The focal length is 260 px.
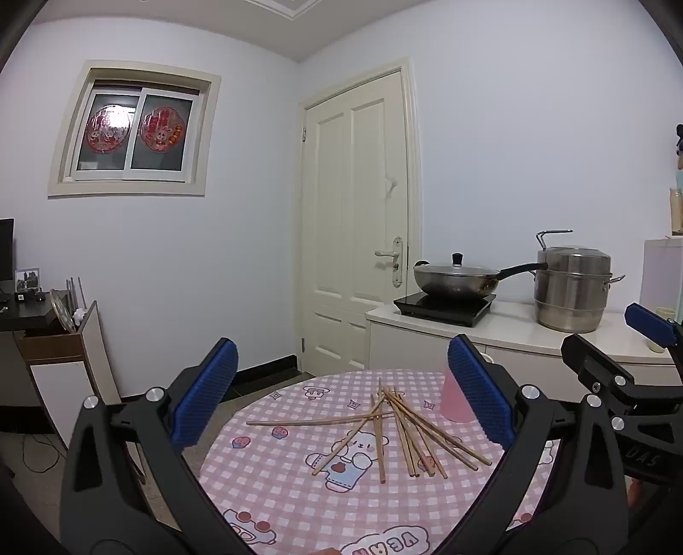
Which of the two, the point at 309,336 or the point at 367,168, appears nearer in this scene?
the point at 367,168

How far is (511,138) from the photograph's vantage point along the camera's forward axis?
88.2 cm

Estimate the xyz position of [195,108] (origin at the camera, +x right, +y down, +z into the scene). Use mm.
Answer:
(-991, -1034, 1329)

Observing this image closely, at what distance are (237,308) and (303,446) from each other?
56.96 inches

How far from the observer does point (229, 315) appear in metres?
1.579

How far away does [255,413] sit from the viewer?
1.303 ft

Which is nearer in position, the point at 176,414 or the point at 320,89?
the point at 176,414

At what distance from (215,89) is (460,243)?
1.757m

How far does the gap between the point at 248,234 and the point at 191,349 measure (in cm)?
84.6

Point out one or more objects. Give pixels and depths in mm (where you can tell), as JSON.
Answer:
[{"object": "pink checked cloth", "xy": [277, 477], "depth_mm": 252}, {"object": "holder", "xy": [452, 401], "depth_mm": 377}, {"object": "low cabinet", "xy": [64, 354]}]

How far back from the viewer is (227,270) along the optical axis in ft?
5.111

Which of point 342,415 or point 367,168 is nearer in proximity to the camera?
point 342,415

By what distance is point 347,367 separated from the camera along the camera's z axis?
1608mm

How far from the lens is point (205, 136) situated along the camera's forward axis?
4.462ft

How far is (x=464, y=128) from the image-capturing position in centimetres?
102.2

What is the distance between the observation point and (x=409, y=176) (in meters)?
1.243

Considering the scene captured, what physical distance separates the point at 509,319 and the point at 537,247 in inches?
14.77

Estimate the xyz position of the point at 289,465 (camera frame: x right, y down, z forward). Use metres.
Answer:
(-0.075, 0.279, 0.279)
